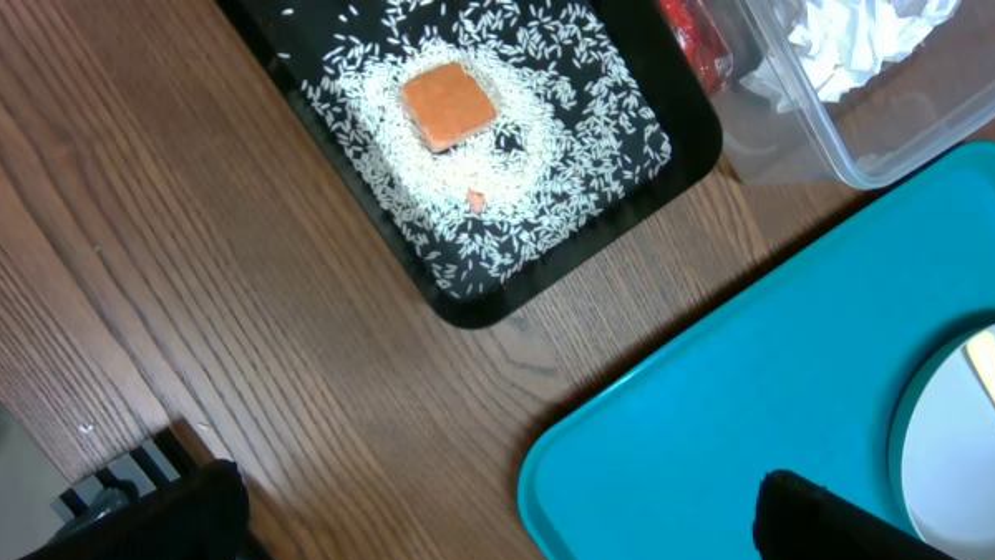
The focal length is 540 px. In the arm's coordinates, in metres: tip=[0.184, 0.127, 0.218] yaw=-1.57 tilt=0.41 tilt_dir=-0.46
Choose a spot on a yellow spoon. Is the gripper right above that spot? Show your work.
Yellow spoon: pixel (982, 347)
Going straight down, the gripper lands at: (428, 321)
Offset right in the picture ≈ 0.386 m
Offset up in the picture ≈ -0.022 m
Picture right, in the arm's axes = (cos(yaw), sin(yaw)) = (cos(-1.57), sin(-1.57)) = (0.001, -1.000)
Picture up, in the arm's axes = (-sin(yaw), cos(yaw)) = (1.000, 0.001)
Move = offset right · picture right + offset up · picture up = 0.386 · (0.001, -1.000) + (-0.022) · (1.000, 0.001) = (-0.022, -0.386) m
New position = tip + move = (0.184, 0.127) + (-0.022, -0.386) = (0.162, -0.259) m
Length of the move = √((-0.022)² + (-0.386)²) = 0.387 m
Lined up (within 0.02 m)? 0.387 ≥ 0.02, so no
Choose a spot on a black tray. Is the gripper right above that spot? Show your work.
Black tray: pixel (642, 38)
Going straight down, the gripper lands at: (428, 321)
Offset right in the picture ≈ 0.118 m
Offset up in the picture ≈ 0.161 m
Picture right, in the arm's axes = (cos(yaw), sin(yaw)) = (cos(-1.57), sin(-1.57)) = (0.001, -1.000)
Picture up, in the arm's axes = (-sin(yaw), cos(yaw)) = (1.000, 0.001)
Move = offset right · picture right + offset up · picture up = 0.118 · (0.001, -1.000) + 0.161 · (1.000, 0.001) = (0.161, -0.118) m
New position = tip + move = (0.184, 0.127) + (0.161, -0.118) = (0.345, 0.009) m
Length of the move = √(0.161² + (-0.118)²) = 0.200 m
Lined up (within 0.02 m)? 0.200 ≥ 0.02, so no
